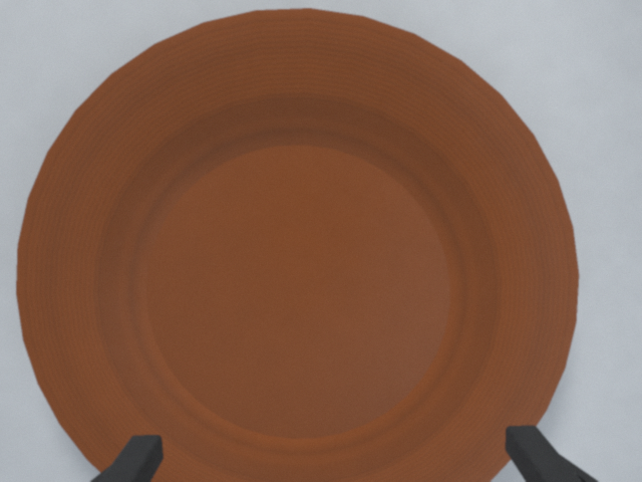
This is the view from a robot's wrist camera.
Depth-wise, along the approach, the plate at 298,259 lies in front of the fingers by 0.087 metres.
The fingertips will meet pixel 239,92 after a gripper-frame move of 0.035 metres to the left, 0.095 metres up and 0.078 metres forward.
With the gripper as reference, the plate sits to the left.
In this camera frame, the fingers aim at the plate once they move up.
Relative to the jaws, the side-to-side position of pixel 532,410 is 0.084 metres to the right.
To center pixel 191,148 on the tool axis, the gripper moves 0.055 metres to the left and 0.075 metres up.
